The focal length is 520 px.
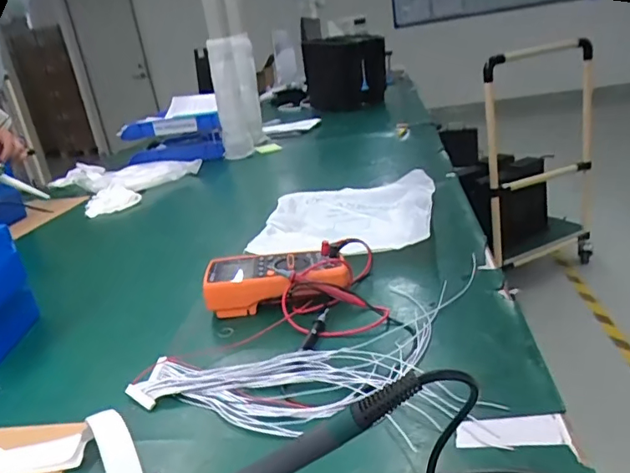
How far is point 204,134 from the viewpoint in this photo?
4.966 ft

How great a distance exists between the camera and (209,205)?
134.1 cm

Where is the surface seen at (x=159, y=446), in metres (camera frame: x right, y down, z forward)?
(-0.136, 0.183, 0.450)

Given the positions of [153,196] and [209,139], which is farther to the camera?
[209,139]

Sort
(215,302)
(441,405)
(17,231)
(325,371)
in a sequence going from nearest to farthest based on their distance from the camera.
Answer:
(441,405), (325,371), (215,302), (17,231)

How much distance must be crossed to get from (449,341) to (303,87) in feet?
6.141

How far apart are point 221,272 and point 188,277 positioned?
11.9cm

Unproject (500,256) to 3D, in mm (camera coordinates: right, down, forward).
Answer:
(663, 70, 1854)

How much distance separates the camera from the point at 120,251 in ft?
3.791

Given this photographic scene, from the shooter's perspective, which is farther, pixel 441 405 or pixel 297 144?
pixel 297 144

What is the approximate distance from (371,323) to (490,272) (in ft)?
0.586

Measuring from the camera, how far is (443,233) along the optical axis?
28.79 inches

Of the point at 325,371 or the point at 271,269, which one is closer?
the point at 325,371

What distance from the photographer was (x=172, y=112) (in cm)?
156.9

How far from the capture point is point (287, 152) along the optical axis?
1500 mm

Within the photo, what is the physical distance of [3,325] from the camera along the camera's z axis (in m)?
0.632

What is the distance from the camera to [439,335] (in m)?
0.548

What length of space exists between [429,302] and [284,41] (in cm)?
192.5

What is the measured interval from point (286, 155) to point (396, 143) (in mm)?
345

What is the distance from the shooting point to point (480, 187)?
1.763 metres

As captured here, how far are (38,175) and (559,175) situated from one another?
2.361 metres

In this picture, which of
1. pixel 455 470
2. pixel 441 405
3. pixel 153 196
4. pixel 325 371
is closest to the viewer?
pixel 455 470

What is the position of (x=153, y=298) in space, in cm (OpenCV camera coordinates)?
(-23.5, 9.0, 75.2)
